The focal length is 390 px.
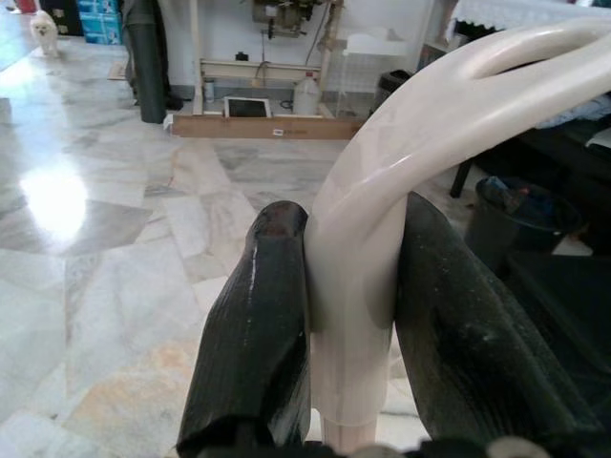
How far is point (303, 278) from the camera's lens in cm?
6.7

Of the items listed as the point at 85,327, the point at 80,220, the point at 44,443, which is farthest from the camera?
the point at 80,220

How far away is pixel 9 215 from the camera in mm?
1206

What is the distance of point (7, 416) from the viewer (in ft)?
2.375

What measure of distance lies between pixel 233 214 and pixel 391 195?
1.321 m

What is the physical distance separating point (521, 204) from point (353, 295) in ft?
3.883

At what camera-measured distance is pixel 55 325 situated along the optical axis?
891 mm

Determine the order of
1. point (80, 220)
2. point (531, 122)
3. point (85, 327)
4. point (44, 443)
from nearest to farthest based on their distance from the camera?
point (531, 122)
point (44, 443)
point (85, 327)
point (80, 220)

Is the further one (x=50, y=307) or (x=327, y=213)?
(x=50, y=307)

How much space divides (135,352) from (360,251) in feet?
3.060

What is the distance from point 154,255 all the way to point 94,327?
281 mm

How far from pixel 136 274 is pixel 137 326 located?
0.188m

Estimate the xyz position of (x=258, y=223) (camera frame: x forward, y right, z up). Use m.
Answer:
(0.090, -0.011, 0.000)

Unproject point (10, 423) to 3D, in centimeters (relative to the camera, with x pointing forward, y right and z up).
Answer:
(71.6, -55.2, -37.6)

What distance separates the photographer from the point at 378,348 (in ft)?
0.288

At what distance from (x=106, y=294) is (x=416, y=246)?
1.077 meters

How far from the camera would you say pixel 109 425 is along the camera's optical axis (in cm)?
73.0

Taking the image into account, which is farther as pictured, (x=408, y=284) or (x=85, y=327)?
(x=85, y=327)

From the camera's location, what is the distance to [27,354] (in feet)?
2.716

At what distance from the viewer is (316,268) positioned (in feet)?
0.236

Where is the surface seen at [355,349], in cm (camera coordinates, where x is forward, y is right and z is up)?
(8.4, 1.1, -2.8)

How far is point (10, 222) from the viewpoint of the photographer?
117.7 centimetres
